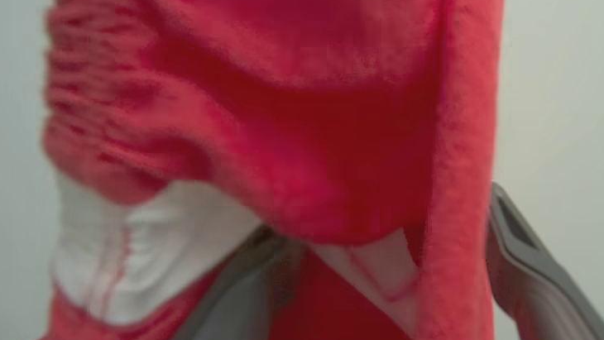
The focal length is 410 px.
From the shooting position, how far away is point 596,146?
0.463 meters

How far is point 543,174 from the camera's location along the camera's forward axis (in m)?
0.505

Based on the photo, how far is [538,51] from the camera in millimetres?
482

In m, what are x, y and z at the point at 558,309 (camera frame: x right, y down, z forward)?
(0.044, 0.024, 0.063)

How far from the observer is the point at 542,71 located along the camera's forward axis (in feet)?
1.589

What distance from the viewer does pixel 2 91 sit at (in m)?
0.561

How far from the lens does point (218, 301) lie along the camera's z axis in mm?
78

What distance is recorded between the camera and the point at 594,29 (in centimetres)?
44.2

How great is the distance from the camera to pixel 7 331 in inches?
26.56

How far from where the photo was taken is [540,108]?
49.4 centimetres

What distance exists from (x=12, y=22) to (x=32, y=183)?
0.706ft

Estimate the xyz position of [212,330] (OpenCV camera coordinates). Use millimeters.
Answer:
(-15, 27, 73)

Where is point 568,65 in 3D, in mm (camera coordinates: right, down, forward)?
(342, -135, 466)
